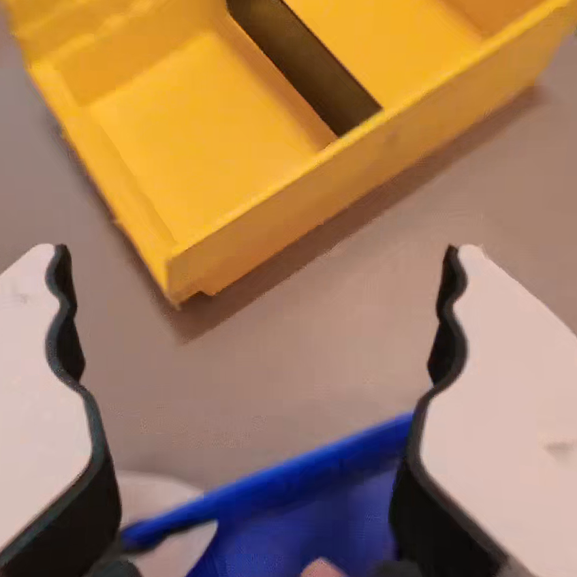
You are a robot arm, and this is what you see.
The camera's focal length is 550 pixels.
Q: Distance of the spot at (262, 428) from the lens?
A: About 322 millimetres
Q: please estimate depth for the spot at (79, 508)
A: About 67 millimetres
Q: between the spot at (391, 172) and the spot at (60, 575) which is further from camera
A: The spot at (391, 172)
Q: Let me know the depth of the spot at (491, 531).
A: About 67 millimetres
